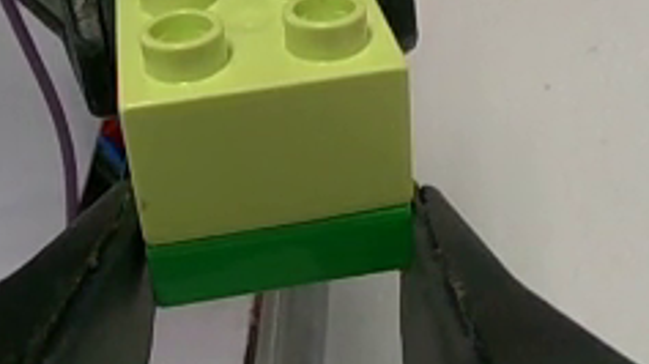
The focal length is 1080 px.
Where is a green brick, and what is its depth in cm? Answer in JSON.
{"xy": [368, 242], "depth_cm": 12.7}
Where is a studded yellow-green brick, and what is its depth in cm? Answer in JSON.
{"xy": [264, 69], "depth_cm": 11.8}
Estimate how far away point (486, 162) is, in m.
0.50
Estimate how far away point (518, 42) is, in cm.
53.5
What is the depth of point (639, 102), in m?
0.48
